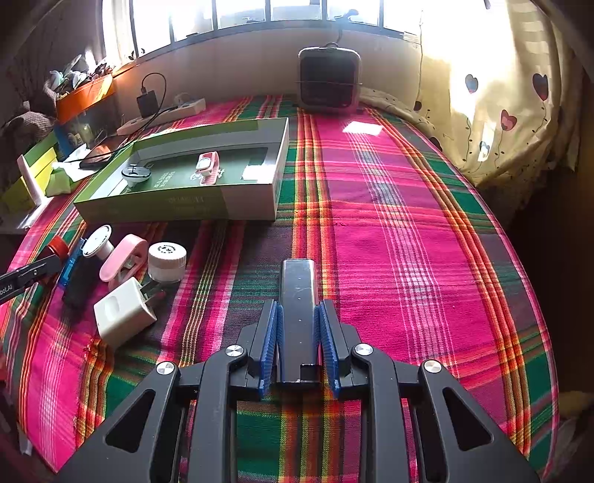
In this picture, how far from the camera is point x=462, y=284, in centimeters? It's roughly 13.5 centimeters from the lens.
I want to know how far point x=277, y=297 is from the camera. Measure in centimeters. I'd say 13.7 centimeters.
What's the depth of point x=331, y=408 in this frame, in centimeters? The camera is 9.4 centimeters from point x=331, y=408.
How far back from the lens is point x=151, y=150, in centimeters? Close to 27.0 centimeters.
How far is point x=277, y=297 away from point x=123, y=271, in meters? It comes to 0.123 meters.
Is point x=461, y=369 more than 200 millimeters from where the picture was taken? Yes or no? no
